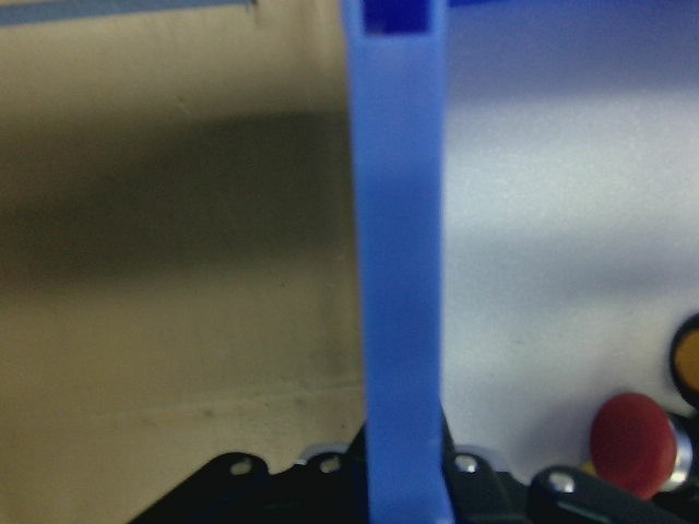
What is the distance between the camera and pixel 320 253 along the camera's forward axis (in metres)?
0.299

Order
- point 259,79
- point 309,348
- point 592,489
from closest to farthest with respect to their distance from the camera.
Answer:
point 592,489 < point 259,79 < point 309,348

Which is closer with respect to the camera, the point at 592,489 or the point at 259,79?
the point at 592,489

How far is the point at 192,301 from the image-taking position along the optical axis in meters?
0.301

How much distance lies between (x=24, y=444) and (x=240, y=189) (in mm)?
215

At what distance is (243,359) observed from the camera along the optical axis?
1.029ft

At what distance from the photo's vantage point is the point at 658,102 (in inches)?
11.29

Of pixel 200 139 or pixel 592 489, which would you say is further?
pixel 200 139

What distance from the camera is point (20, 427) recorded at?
314mm

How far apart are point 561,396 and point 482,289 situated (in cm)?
9.8

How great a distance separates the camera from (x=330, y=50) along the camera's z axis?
10.54 inches

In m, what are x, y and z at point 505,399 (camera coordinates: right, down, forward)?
(0.099, 0.090, 0.333)

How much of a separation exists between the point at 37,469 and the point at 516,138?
36.0 centimetres

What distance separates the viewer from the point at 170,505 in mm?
98

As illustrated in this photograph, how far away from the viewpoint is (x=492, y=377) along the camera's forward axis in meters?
0.327

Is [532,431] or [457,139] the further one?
[532,431]

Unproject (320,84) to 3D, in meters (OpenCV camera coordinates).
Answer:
(-0.018, -0.096, 0.272)

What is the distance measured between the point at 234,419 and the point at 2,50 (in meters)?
0.243

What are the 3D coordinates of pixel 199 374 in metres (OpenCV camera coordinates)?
(-0.096, 0.070, 0.314)

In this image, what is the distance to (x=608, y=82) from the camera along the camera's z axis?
0.924 feet

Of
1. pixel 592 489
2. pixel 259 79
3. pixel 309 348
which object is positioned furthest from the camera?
pixel 309 348

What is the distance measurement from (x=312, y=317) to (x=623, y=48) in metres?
0.232

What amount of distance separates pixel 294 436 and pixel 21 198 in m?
0.214
